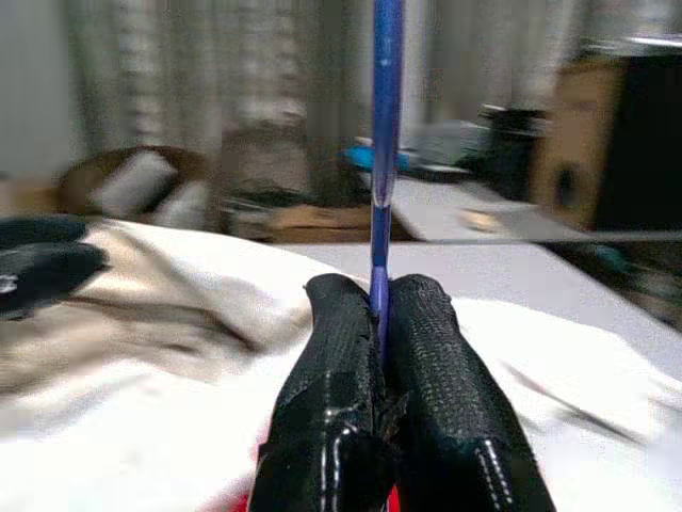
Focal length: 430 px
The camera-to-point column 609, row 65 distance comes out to 792 mm.
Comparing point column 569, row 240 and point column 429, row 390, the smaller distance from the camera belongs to point column 429, row 390.
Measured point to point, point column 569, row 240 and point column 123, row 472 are 834 mm apart.
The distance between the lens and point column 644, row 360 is 435 mm.
